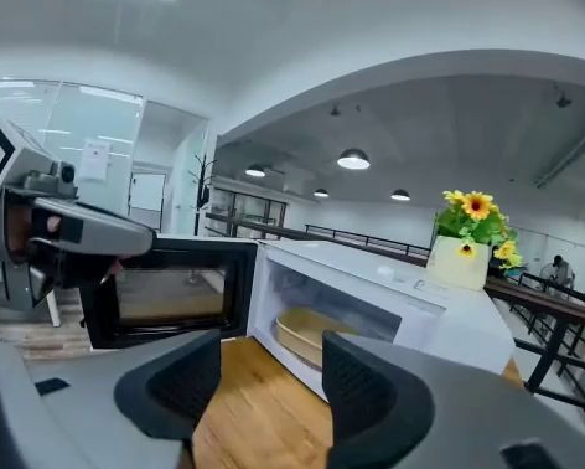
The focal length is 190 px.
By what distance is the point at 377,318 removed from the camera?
18.35 inches

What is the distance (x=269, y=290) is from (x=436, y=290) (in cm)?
32.1

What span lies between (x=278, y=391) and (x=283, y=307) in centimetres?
20.5

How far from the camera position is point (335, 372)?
0.243 ft

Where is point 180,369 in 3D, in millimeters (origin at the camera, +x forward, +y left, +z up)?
(52, 40, -50)

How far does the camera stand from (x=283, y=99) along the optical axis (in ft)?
5.061

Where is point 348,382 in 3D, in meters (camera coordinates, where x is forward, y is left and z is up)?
(0.065, -0.025, -0.061)

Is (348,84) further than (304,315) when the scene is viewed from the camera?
Yes

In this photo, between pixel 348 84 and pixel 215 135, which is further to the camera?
pixel 215 135

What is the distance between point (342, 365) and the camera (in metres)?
0.070

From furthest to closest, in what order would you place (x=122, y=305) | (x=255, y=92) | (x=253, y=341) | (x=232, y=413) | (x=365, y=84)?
(x=255, y=92) → (x=365, y=84) → (x=253, y=341) → (x=122, y=305) → (x=232, y=413)

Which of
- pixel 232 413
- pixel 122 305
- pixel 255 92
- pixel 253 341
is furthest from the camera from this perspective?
pixel 255 92

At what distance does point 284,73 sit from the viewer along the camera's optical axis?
154.0 centimetres

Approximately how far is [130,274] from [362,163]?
314.9 cm

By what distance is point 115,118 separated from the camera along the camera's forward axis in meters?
1.631

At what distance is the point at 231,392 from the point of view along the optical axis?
0.255 m

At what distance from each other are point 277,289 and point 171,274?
0.789ft

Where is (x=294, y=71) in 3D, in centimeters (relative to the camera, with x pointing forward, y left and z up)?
(144.5, -5.0, 151.1)

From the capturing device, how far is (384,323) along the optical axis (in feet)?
1.474

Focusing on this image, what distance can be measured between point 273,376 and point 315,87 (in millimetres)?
1752

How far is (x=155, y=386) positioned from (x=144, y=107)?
3.185 meters

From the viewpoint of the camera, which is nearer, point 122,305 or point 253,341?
point 122,305

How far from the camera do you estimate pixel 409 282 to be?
240mm
